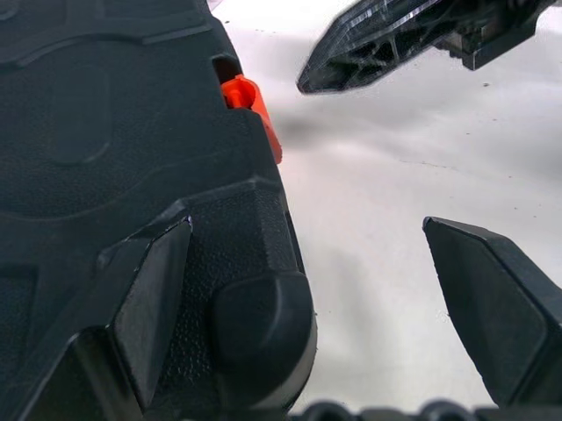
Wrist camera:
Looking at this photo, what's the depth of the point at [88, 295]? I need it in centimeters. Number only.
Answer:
6.3
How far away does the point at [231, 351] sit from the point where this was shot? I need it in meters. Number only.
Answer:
0.086
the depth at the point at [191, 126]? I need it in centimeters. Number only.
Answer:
12.7
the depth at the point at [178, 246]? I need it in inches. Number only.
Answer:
3.6
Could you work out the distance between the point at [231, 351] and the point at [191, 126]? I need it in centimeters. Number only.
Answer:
8.1
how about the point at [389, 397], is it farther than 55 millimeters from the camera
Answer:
yes
